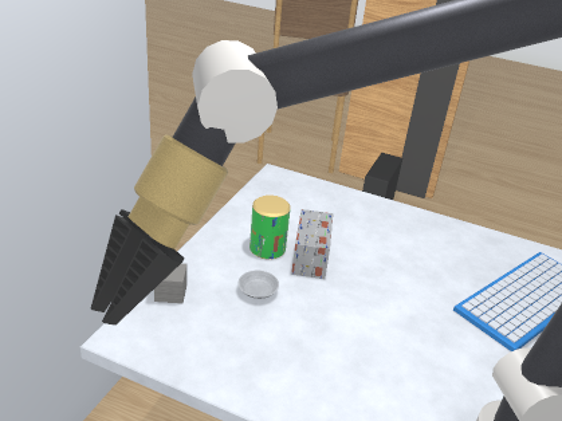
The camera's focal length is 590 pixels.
Prompt: What's the depth to point (244, 211) (centimeters)? Leave out the unit.
Response: 132.1

Prompt: Find the distance between the box at (313, 244) and the camera. Answer in centimeters. Leave out the unit.
Response: 111.3

Prompt: Could you estimate how far the can at (270, 227) is from the camera (centimeters)? Leave out the unit.
Response: 113.6

Prompt: So how far away from us is the keyboard at (519, 301) in this picture (centimeters)? Leave out the unit.
Response: 112.1

Prompt: Depth to the bowl at (258, 284), please. Answer in centimeters. Leave out the unit.
Response: 111.1

Prompt: which is deeper point (397, 61) or point (550, 295)
Response: point (550, 295)

Prompt: I'd like the distance from the camera to point (256, 334). Answer in centimeters. Leave out the unit.
Response: 101.0

Prompt: What's the camera's distance to point (510, 317) (centimeters)? Leave out the unit.
Response: 107.7

